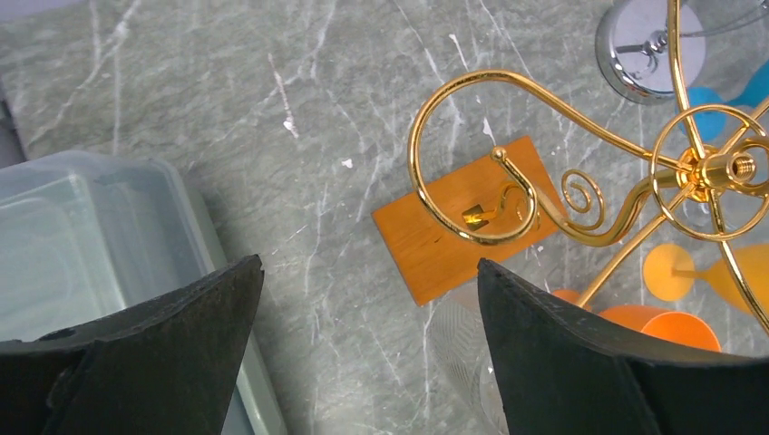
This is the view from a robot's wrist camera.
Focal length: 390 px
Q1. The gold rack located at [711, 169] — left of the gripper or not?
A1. No.

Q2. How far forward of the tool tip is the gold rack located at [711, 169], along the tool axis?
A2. 3 cm.

